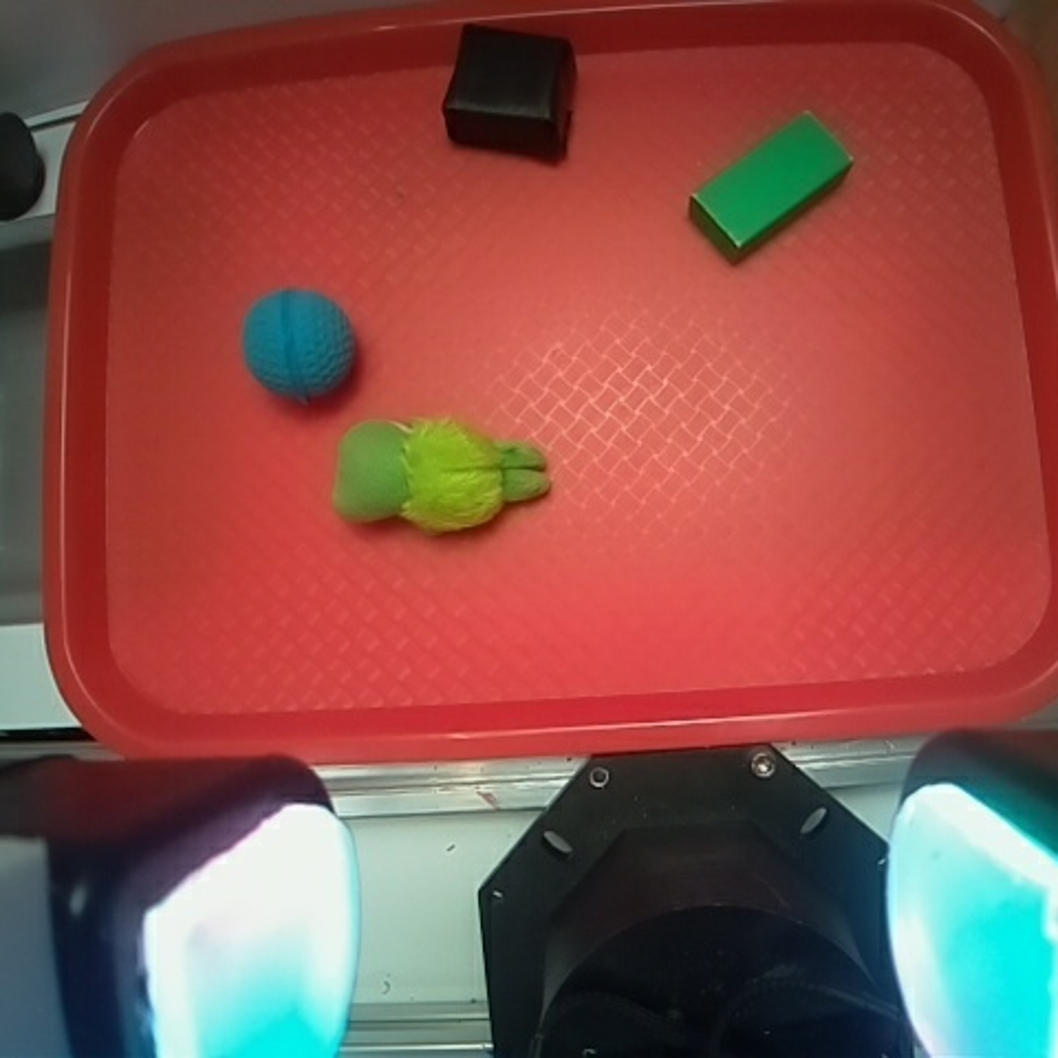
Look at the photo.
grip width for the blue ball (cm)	4
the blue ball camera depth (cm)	26
